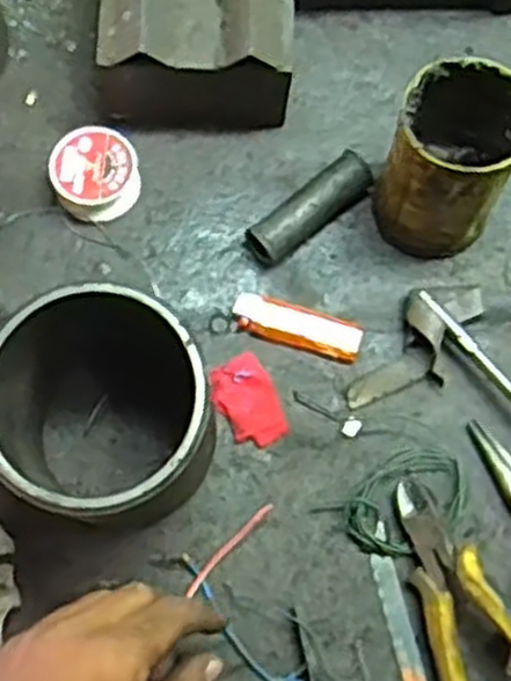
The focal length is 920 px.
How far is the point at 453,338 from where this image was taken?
22.54 inches

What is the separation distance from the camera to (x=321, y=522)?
21.75 inches

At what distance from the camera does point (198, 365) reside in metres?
0.44

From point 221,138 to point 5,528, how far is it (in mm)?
291

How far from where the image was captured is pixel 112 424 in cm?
55.9

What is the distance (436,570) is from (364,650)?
61 millimetres

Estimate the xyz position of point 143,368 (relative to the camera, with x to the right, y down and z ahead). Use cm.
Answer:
(-6.8, 1.7, 55.5)

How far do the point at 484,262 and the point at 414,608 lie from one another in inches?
8.73

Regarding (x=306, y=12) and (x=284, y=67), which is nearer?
(x=284, y=67)

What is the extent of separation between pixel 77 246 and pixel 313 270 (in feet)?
0.51

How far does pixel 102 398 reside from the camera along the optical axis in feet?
1.84

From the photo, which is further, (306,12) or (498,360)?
(306,12)

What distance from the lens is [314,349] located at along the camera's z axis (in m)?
0.57

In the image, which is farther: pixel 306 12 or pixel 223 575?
pixel 306 12

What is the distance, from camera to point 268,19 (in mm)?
547

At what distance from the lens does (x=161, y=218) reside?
60.1cm

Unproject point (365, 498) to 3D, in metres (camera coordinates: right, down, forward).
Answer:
(0.066, 0.094, 0.556)

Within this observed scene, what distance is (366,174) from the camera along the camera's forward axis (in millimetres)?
598

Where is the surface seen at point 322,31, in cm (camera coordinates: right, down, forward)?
(4.9, -22.3, 65.2)

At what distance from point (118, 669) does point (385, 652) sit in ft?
0.61

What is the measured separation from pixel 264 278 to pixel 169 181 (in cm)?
9.3
